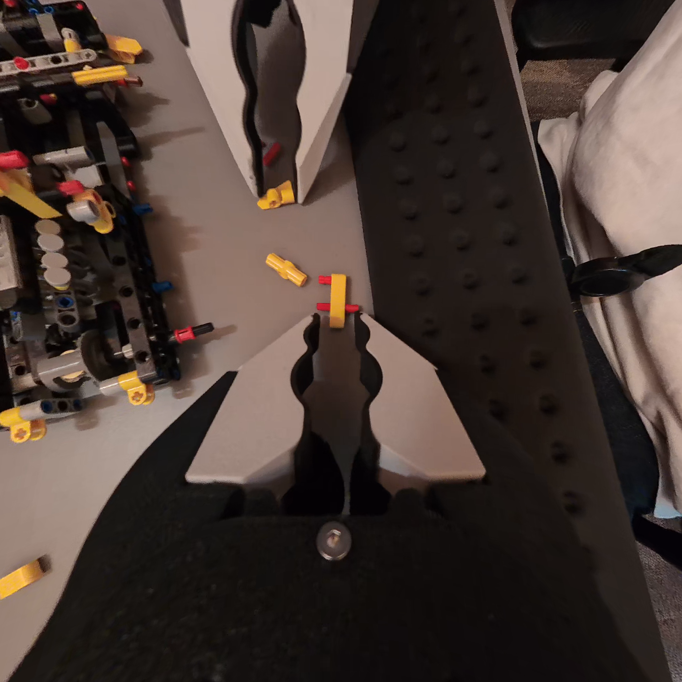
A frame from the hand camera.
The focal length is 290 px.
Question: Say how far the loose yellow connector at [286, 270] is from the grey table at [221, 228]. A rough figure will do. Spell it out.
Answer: two inches

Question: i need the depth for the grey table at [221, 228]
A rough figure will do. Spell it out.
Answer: seven inches

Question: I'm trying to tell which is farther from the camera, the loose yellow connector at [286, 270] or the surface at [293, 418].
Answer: the loose yellow connector at [286, 270]

